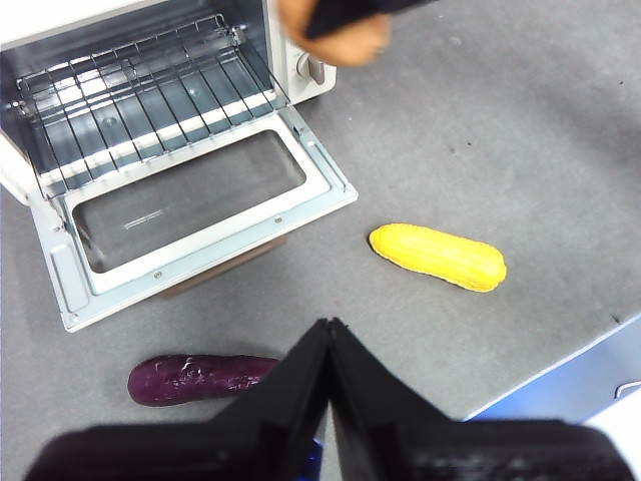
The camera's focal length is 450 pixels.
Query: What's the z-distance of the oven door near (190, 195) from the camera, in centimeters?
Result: ~51.6 centimeters.
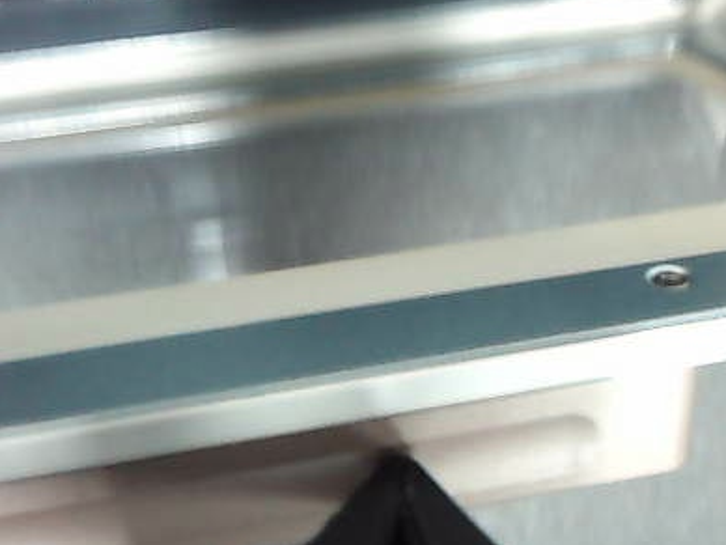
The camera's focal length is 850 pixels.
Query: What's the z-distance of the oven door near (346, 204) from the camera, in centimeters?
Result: ~23.6 centimeters.
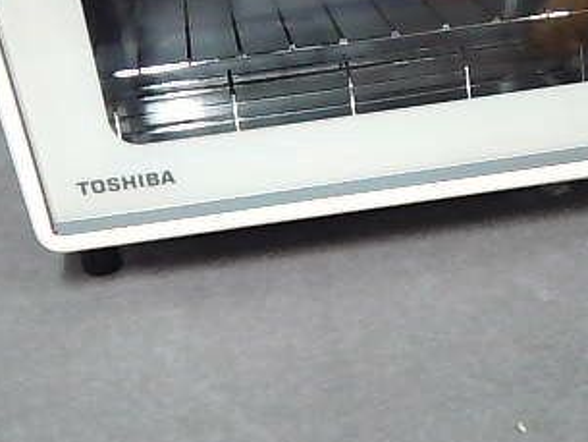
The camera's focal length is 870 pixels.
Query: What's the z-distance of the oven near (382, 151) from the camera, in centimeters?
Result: ~39.0 centimeters.
